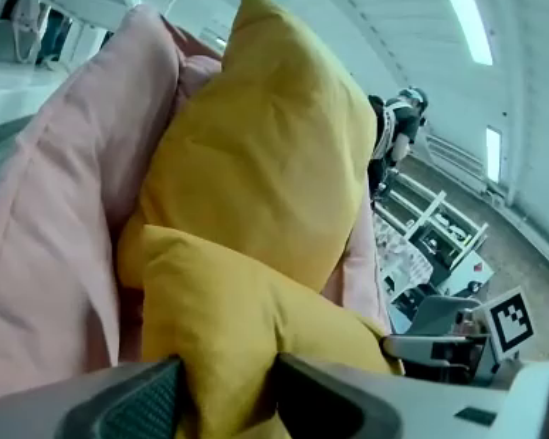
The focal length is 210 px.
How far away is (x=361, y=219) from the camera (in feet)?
1.65

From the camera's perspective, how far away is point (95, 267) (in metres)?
0.14

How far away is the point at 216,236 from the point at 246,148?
0.11 metres

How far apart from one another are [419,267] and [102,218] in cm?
222.0

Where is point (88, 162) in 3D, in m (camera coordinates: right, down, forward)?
(-0.173, -0.062, 0.157)

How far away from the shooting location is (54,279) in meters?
0.10

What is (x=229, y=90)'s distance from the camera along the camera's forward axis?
0.826 ft

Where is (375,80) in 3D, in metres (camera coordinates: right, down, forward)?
(1.819, -2.421, 3.462)

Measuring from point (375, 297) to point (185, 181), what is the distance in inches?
16.78

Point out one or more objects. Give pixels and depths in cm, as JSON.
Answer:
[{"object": "big cushion", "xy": [268, 156], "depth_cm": 26.8}]

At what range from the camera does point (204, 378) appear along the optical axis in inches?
2.72

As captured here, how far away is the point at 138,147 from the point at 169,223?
108mm

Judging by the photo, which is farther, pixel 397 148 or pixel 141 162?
pixel 397 148

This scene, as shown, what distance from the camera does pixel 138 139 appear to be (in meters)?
0.23

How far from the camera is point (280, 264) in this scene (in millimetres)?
299

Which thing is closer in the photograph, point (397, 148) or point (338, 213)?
point (338, 213)

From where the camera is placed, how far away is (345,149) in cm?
34.4

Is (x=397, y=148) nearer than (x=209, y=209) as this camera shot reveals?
No
